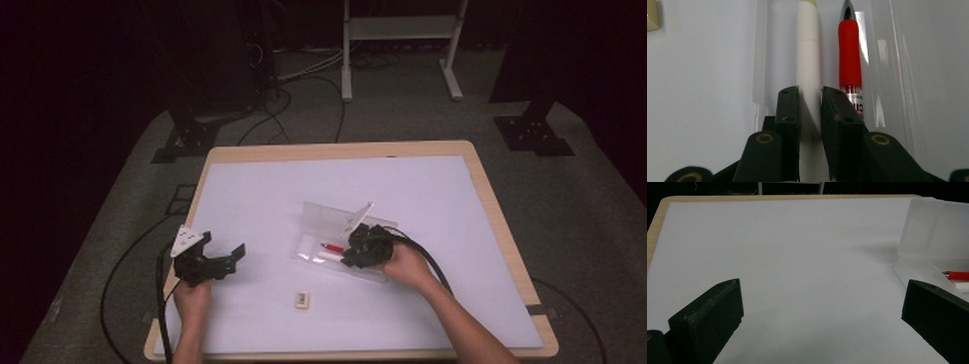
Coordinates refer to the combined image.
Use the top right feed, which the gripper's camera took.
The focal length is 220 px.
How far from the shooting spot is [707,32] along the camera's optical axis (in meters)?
0.129

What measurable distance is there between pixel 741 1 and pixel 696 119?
3.13 inches

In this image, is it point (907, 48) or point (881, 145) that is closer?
point (881, 145)

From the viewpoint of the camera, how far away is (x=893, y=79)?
0.128 metres

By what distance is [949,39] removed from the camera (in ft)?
0.449

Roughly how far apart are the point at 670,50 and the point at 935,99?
0.158 meters

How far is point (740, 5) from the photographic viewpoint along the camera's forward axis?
0.442ft

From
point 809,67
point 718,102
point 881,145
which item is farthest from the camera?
point 718,102

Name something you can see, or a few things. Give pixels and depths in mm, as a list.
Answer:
- white pen (808, 44): 100 mm
- red pen (850, 50): 119 mm
- case (887, 44): 133 mm

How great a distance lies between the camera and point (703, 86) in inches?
4.74

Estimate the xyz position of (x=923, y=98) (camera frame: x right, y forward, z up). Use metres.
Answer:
(0.064, 0.127, -0.004)

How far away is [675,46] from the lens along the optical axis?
0.125m

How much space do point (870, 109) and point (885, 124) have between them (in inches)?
0.40

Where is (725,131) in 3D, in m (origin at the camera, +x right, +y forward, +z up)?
(-0.046, 0.115, -0.022)

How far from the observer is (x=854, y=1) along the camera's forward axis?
140 millimetres

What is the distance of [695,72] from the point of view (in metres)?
0.122

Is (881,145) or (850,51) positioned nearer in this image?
(881,145)
